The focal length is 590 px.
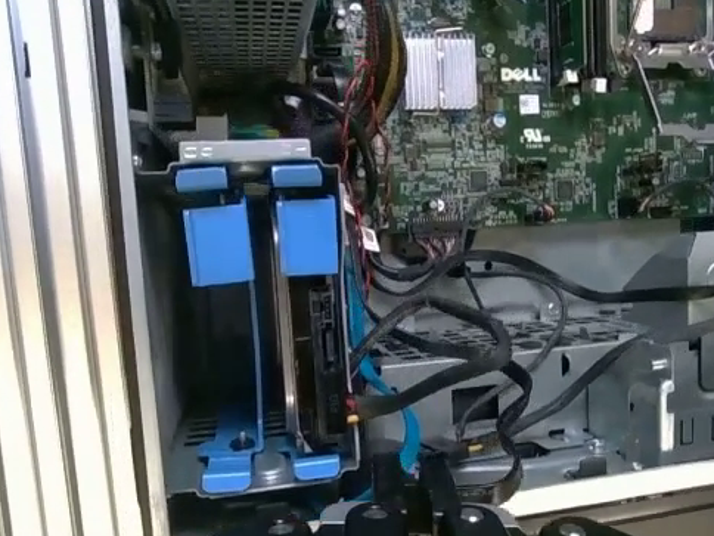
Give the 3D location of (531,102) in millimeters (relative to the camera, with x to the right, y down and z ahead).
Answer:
(107, -101, 361)

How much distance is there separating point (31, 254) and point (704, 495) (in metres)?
0.35

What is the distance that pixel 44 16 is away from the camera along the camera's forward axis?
0.33 metres

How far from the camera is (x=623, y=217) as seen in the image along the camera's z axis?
378 millimetres

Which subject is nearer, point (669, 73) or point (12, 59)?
point (12, 59)

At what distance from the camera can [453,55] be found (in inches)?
13.55

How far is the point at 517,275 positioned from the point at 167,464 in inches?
9.91

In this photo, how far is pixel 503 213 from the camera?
1.188 ft

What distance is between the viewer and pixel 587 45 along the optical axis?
35.4 cm

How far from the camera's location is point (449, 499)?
0.388ft

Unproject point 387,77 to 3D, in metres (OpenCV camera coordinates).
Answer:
(0.014, -0.089, 0.279)

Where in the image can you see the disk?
(319,361)

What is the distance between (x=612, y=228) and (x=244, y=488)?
0.993ft

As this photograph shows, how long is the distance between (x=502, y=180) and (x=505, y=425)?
157mm

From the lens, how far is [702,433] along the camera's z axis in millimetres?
302

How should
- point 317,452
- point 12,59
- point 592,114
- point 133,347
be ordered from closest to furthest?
1. point 133,347
2. point 317,452
3. point 12,59
4. point 592,114

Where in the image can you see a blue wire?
(410, 431)

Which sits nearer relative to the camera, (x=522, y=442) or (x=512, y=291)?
(x=522, y=442)

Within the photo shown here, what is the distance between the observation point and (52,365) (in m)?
0.33
